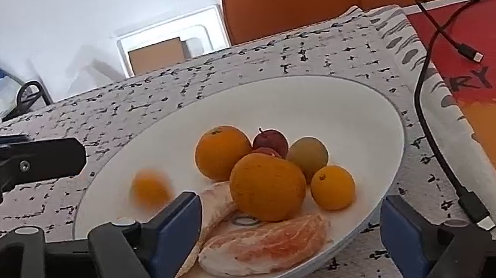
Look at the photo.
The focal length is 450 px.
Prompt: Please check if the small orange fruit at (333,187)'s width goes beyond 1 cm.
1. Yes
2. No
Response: 1

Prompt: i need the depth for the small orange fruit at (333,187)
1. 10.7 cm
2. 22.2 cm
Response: 2

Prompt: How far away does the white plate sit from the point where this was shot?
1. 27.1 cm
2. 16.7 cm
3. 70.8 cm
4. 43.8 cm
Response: 1

